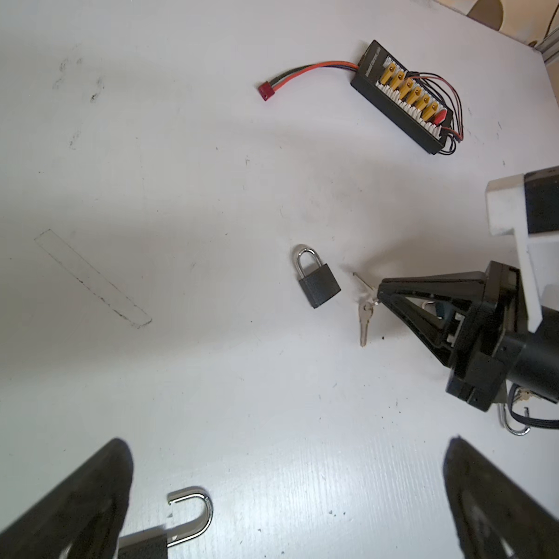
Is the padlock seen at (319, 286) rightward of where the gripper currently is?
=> yes
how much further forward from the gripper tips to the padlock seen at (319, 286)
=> 7.4 inches ahead.
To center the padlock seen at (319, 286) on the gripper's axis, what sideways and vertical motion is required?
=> Shift 1.2 inches right and 1.7 inches down.
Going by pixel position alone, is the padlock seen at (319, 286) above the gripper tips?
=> Yes.
